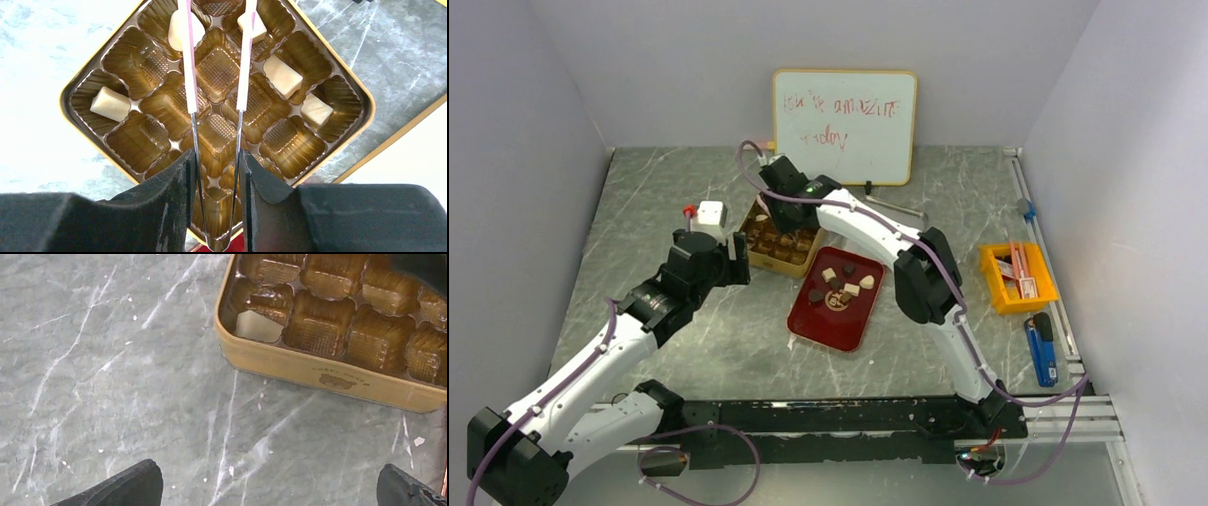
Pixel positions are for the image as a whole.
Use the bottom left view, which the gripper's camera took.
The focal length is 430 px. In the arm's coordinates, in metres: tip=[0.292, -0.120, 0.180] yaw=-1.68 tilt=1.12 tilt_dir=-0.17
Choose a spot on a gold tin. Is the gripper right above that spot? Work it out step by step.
Gold tin: pixel (333, 383)
Spot straight below the gripper: (248, 495)
Offset right in the picture ~ 0.058 m
Offset up in the picture ~ 0.078 m
Picture right, in the arm's axes = (cos(yaw), sin(yaw)) = (cos(-1.68), sin(-1.68)) = (-0.109, -0.994)
Picture up, in the arm's axes = (-sin(yaw), cos(yaw)) = (0.994, -0.109)
Move = offset right * picture right + offset up * picture up = 0.058 * (-0.109, -0.994) + 0.078 * (0.994, -0.109) = (0.071, -0.066) m
Goal = tip + move = (0.292, -0.120) + (0.071, -0.066) = (0.363, -0.186) m
Length of the move = sqrt(0.071**2 + (-0.066)**2) = 0.097 m
Lined up (within 0.02 m)? 0.097 >= 0.02, so no
